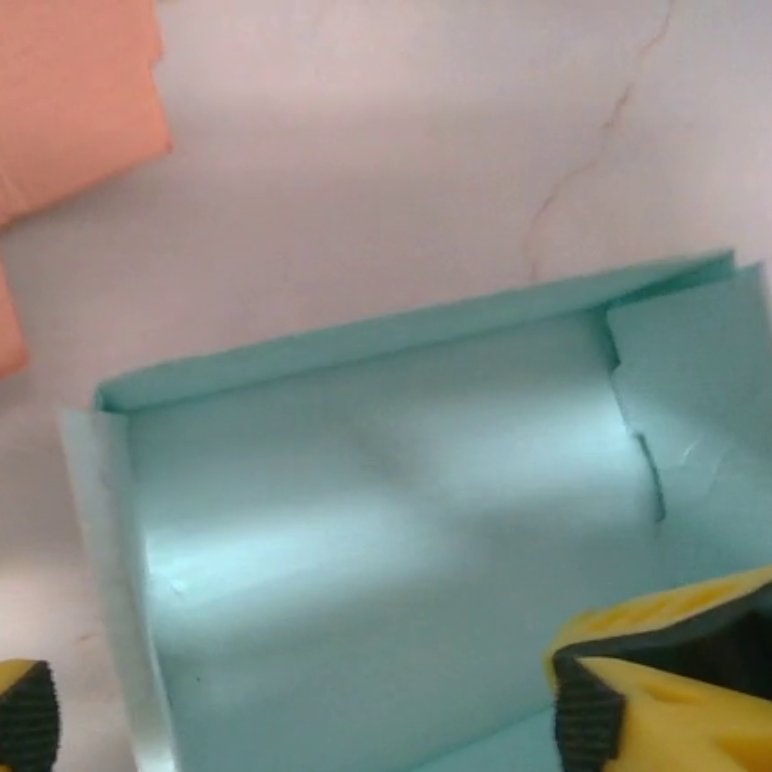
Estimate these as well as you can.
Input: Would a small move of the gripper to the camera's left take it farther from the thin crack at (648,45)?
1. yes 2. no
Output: 1
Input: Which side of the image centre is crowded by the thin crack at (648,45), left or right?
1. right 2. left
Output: 1
